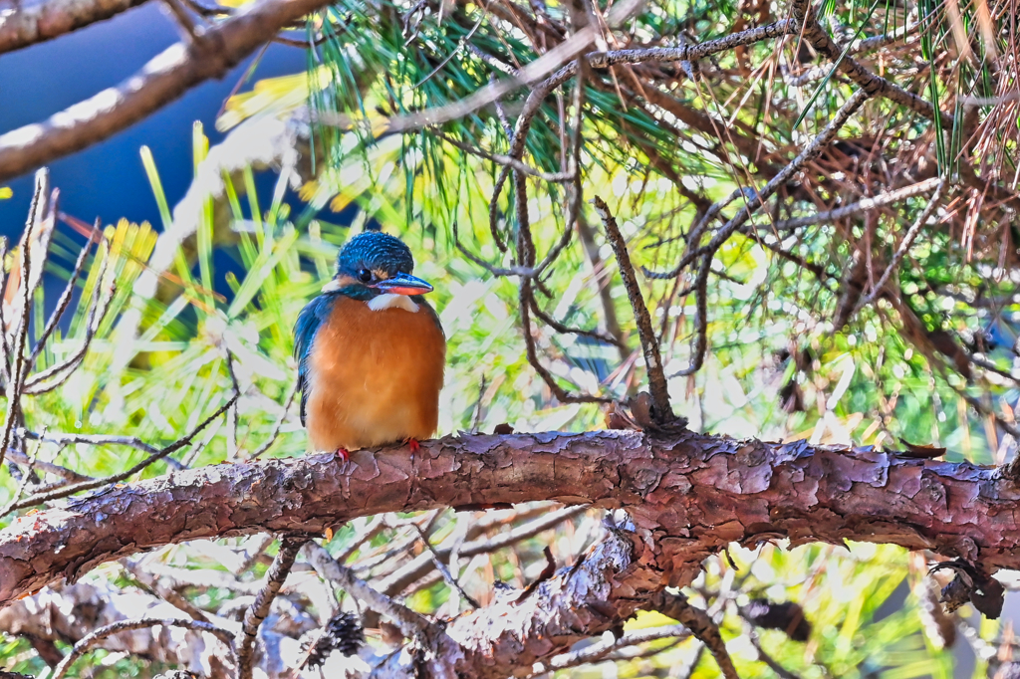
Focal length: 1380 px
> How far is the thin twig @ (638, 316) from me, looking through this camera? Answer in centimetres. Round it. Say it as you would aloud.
seventy centimetres
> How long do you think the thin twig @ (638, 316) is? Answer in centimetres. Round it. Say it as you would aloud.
twelve centimetres
